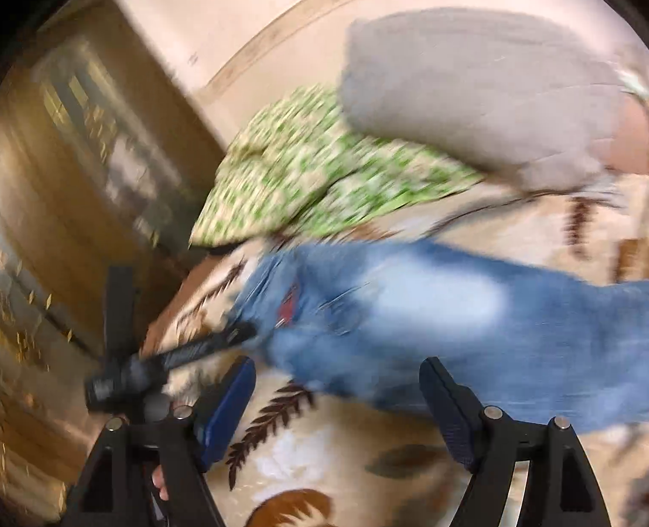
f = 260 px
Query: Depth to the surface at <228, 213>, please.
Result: 58.6 cm
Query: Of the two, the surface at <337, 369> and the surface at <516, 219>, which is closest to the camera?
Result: The surface at <337, 369>
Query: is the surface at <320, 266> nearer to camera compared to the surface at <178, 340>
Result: Yes
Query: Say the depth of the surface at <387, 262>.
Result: 28.0 cm
